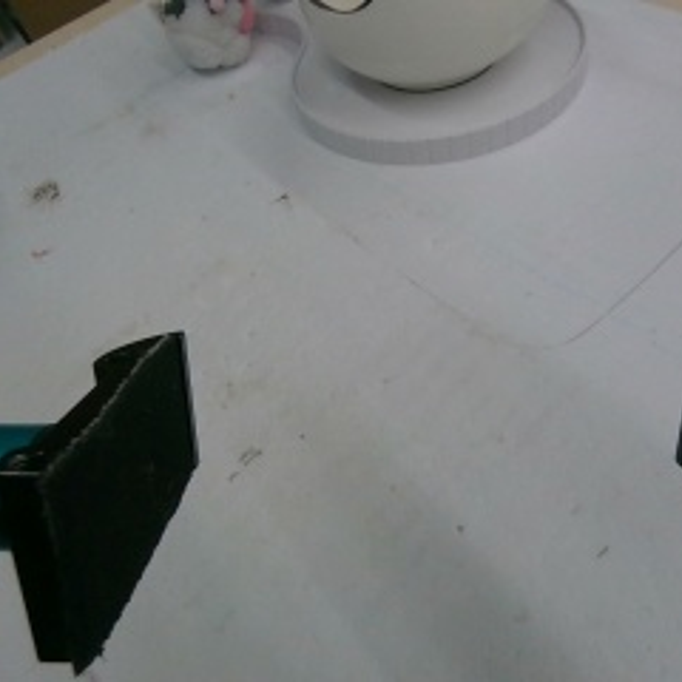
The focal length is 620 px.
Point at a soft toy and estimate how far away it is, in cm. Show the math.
Pixel: (203, 38)
Endpoints: (171, 35), (248, 35)
Size in the image = 248 − 171 = 77 px
True size ≈ 4.8 cm
Depth = focal length × true size ÷ size in the image = 620 × 4.8 ÷ 77 = 38.6 cm
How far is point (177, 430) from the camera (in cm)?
9.4
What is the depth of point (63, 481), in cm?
6.6
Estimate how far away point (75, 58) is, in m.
0.468
